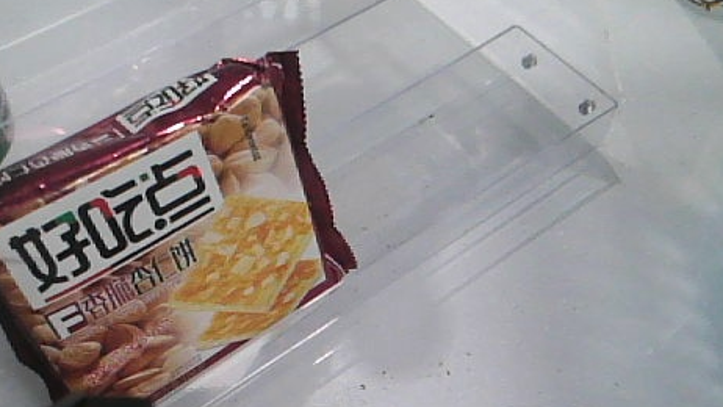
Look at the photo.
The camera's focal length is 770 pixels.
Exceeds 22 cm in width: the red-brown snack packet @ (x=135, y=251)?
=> no
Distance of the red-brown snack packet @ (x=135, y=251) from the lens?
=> approx. 28.3 cm
